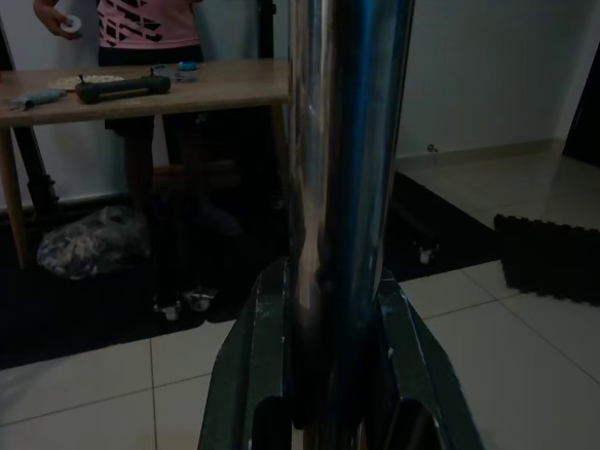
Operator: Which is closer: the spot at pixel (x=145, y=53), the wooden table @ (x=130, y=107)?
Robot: The wooden table @ (x=130, y=107).
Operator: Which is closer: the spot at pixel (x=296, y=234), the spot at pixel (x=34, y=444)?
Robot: The spot at pixel (x=296, y=234).
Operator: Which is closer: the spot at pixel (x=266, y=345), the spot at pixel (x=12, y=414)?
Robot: The spot at pixel (x=266, y=345).
